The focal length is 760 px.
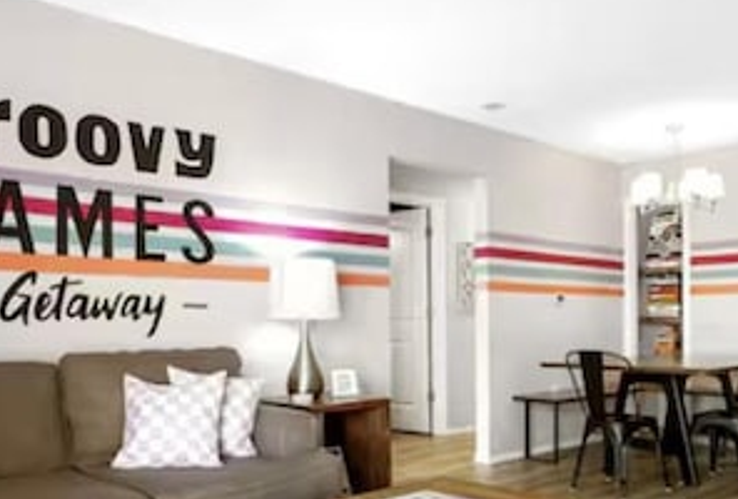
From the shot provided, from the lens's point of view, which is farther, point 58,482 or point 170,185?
point 170,185

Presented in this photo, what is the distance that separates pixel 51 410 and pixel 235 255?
1.26 metres

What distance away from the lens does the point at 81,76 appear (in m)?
3.42

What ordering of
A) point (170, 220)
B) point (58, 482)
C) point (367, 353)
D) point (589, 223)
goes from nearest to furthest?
1. point (58, 482)
2. point (170, 220)
3. point (367, 353)
4. point (589, 223)

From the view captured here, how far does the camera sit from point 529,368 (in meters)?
5.56

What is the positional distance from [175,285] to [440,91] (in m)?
1.94

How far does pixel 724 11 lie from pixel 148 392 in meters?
2.93

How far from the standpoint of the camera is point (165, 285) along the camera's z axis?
3.60 meters

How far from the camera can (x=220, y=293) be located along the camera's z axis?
150 inches

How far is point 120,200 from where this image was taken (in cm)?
349

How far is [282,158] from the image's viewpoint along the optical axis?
13.5ft

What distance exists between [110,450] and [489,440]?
9.61 feet

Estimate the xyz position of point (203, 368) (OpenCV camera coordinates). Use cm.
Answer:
(-76, 55, 342)

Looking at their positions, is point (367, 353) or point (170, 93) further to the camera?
point (367, 353)

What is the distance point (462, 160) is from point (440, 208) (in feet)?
4.70

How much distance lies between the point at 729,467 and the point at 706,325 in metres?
1.40

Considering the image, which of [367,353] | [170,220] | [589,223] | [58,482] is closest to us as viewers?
[58,482]

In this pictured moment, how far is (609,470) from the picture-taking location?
4682mm

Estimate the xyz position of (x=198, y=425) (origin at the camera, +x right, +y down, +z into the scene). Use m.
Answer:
(-0.67, 0.69, 2.90)

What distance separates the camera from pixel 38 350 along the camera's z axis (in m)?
3.18

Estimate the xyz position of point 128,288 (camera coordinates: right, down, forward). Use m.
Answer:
(-1.10, 0.19, 3.47)

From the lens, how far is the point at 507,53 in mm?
3927
